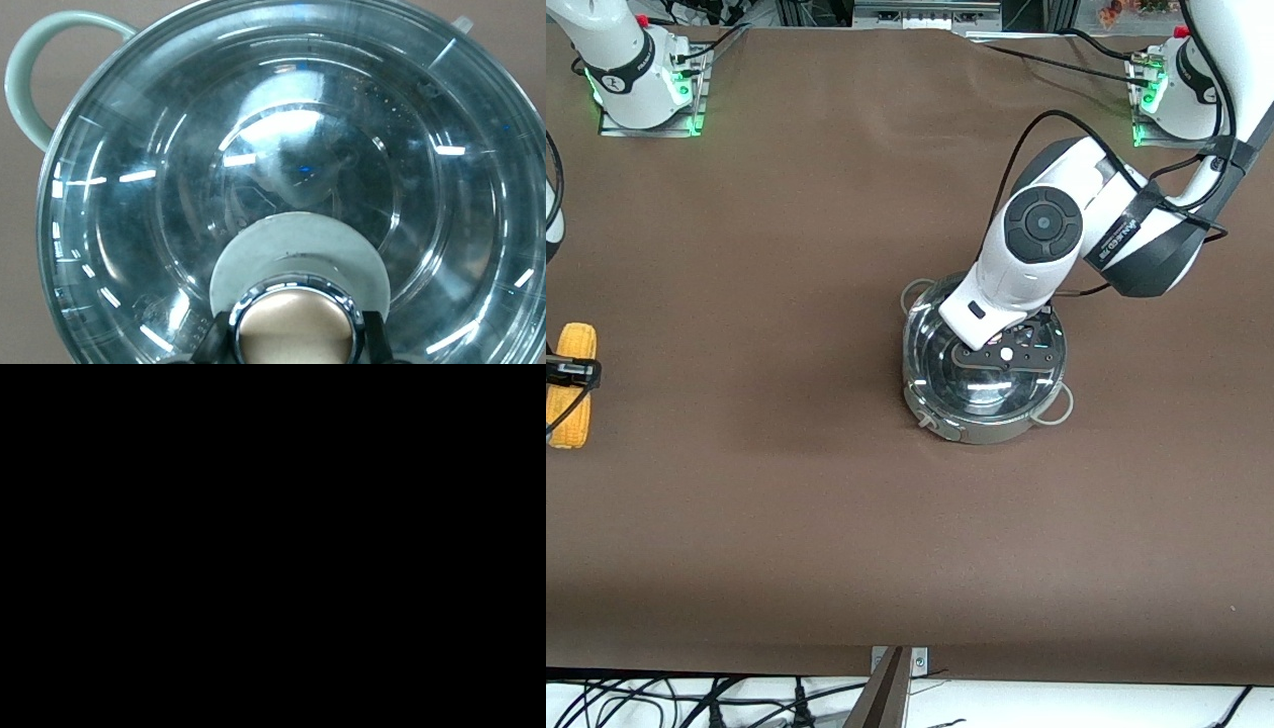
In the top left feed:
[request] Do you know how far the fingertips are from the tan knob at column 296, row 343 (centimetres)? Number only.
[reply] 2.6
